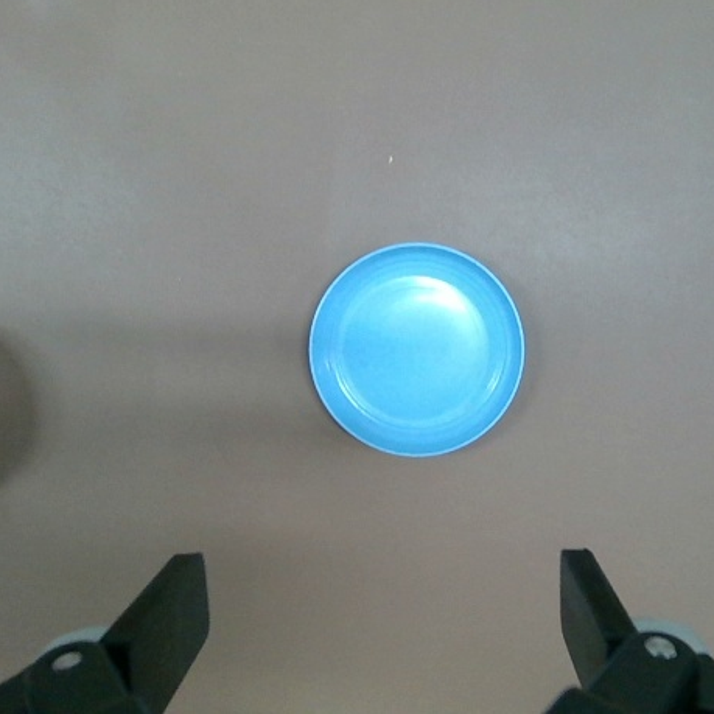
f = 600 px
**Question:** how should u move the fingers to reach the plate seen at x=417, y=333 (side, height, depth)
**Answer:** 0.9 cm right; 2.2 cm up; 40.7 cm forward.

